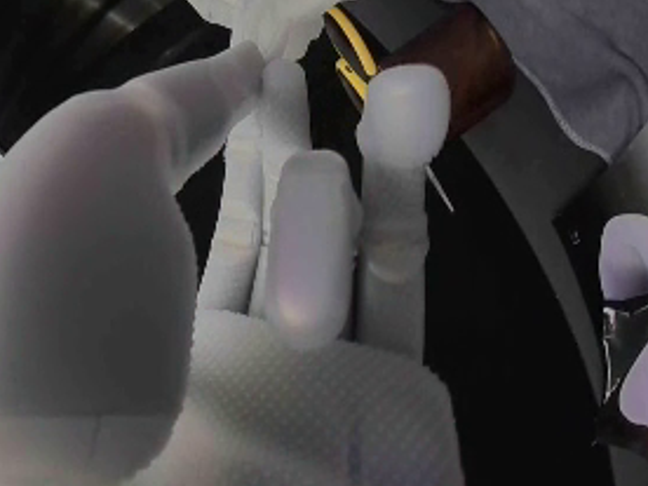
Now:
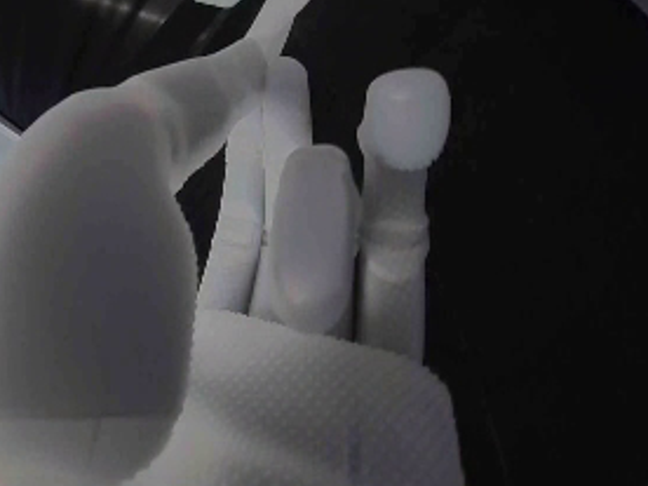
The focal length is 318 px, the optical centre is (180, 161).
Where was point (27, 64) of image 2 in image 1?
out of view
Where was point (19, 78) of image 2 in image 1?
out of view
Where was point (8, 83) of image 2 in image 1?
out of view
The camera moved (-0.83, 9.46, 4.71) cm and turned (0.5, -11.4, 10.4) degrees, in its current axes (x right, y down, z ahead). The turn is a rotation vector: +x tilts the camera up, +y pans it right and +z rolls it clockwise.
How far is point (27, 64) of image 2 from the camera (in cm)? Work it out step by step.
In image 1: out of view, so can't triangulate
Estimated depth ≈ 119.7 cm
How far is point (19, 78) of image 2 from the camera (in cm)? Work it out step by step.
In image 1: out of view, so can't triangulate
Estimated depth ≈ 123.7 cm
